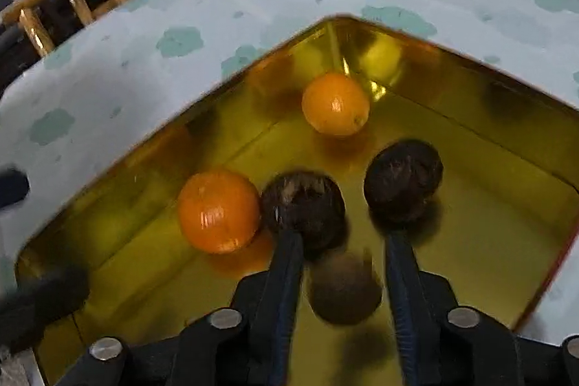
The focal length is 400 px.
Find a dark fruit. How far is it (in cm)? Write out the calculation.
Position in the image: (404, 176)
Edge pixels: (379, 220), (423, 141)
Size in pixels = sqrt((423 - 379)^2 + (220 - 141)^2) = 90 px
Physical size: about 4.2 cm
Depth = focal length * physical size / size in pixels = 400 * 4.2 / 90 = 18.7 cm
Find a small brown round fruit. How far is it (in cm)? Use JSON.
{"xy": [343, 281], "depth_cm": 14.6}
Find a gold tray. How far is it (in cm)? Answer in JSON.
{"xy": [526, 161], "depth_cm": 19.6}
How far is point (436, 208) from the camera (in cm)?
18.8
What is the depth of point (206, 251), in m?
0.177
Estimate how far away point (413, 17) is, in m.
0.312
